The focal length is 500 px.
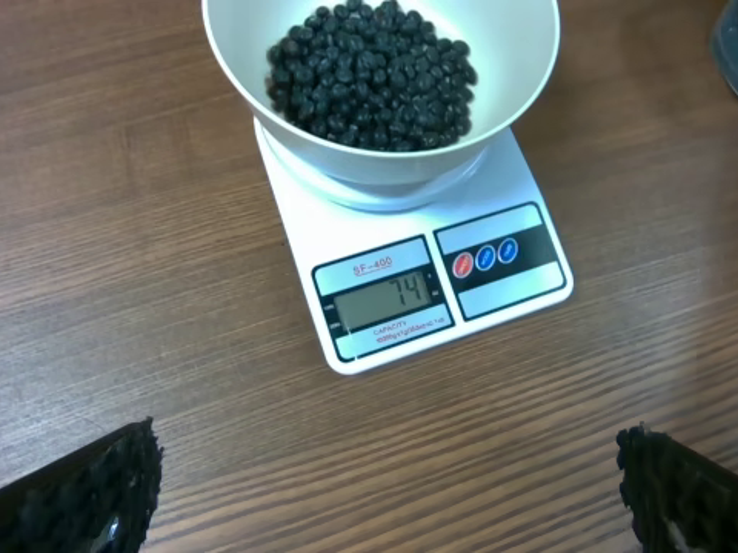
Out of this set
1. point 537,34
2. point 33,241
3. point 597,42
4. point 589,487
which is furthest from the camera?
point 597,42

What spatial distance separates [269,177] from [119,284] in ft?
0.347

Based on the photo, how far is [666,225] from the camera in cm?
32.0

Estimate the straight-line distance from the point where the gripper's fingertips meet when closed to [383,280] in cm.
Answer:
18.8

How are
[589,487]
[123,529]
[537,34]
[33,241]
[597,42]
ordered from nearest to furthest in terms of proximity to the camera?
[123,529]
[537,34]
[589,487]
[33,241]
[597,42]

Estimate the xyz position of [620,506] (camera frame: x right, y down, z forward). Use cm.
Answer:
(14.1, 12.9, 26.9)

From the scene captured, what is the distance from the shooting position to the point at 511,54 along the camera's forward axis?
273 millimetres

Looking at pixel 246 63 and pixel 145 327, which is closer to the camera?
pixel 246 63

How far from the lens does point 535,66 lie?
24.2 cm

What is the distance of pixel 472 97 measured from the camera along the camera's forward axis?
0.950 feet

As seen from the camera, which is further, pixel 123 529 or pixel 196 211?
pixel 196 211

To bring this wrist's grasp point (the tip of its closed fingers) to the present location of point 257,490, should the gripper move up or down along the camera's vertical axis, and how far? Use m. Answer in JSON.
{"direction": "down", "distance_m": 0.079}

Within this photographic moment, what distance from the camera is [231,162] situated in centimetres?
32.0

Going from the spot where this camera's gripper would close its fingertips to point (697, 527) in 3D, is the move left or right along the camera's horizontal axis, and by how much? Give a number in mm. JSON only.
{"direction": "right", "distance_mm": 46}

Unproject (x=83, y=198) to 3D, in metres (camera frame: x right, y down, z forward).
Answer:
(-0.170, -0.046, 0.308)

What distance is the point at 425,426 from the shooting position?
278 mm

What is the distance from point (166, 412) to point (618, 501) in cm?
25.5

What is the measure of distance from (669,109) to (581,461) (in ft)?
0.846

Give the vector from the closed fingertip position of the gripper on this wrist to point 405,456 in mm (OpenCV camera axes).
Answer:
(15, 65, 178)

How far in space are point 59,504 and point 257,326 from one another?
0.720ft

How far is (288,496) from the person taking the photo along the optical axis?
0.870ft

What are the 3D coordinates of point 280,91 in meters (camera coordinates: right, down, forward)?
(-0.048, -0.101, 0.277)

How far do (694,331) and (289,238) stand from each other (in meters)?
0.256

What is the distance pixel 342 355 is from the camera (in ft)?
0.888

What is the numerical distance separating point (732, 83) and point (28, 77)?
1.595 ft

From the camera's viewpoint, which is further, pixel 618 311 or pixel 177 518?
pixel 618 311

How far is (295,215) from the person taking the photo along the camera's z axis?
0.939 feet
